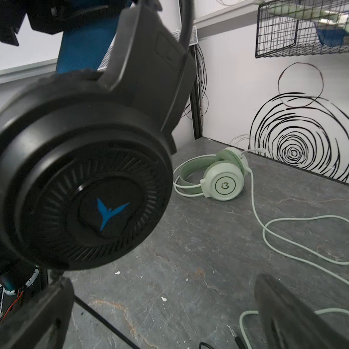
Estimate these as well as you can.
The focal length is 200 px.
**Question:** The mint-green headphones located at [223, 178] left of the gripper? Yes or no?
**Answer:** no

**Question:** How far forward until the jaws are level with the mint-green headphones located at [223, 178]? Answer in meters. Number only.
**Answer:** 0.369

